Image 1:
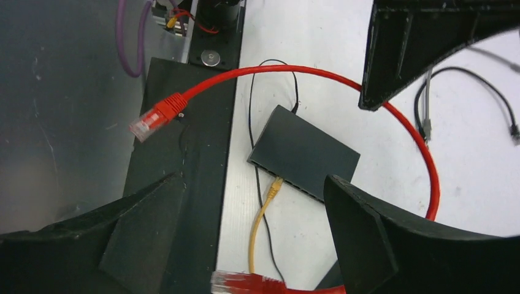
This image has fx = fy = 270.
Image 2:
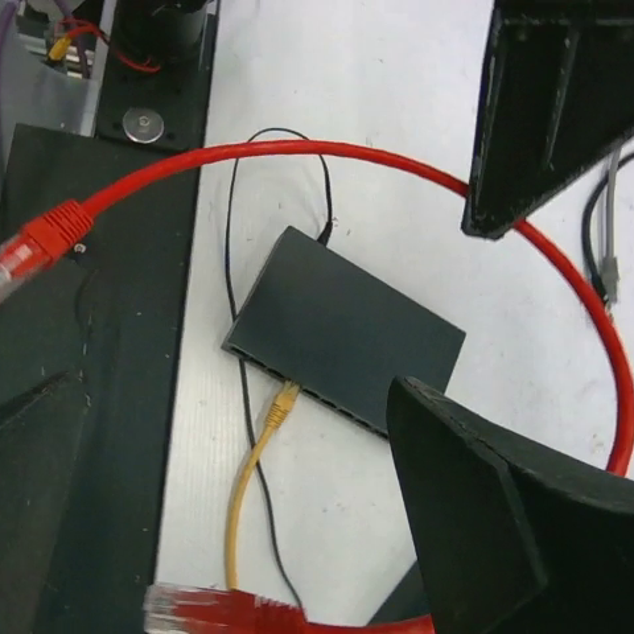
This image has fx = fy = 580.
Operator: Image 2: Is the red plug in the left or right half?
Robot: left
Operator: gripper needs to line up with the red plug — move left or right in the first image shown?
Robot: left
